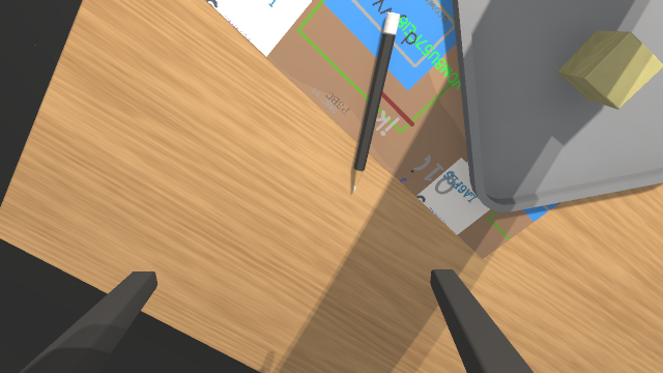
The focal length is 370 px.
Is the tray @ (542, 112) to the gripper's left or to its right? right
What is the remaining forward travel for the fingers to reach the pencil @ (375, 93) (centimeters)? 20.3 cm
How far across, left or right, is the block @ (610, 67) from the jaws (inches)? 7.7 in to the right
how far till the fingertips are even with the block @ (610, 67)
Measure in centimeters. 16.6 cm
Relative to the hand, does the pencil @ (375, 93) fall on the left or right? right
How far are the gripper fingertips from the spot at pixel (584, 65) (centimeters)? 26.3 cm
